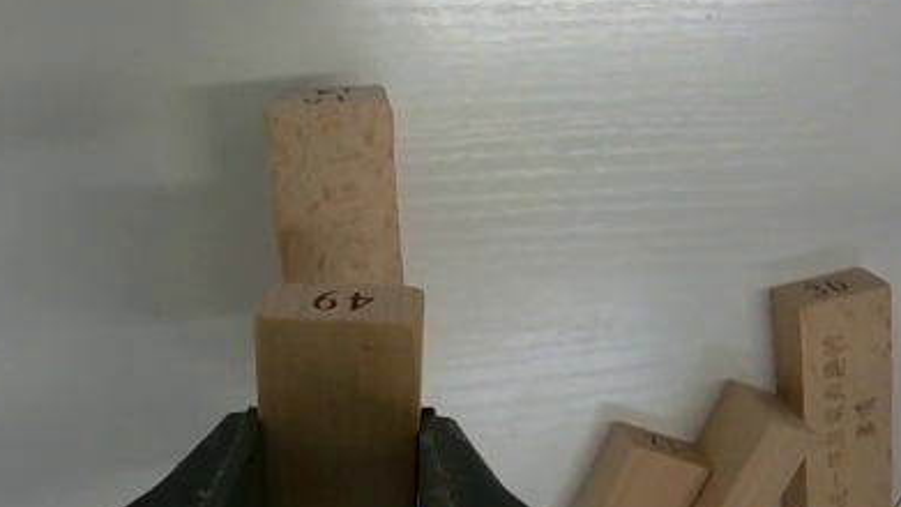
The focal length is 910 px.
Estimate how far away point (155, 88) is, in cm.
20.7
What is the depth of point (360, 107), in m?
0.171
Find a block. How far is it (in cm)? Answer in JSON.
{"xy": [830, 321], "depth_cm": 22.7}
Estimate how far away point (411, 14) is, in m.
0.205
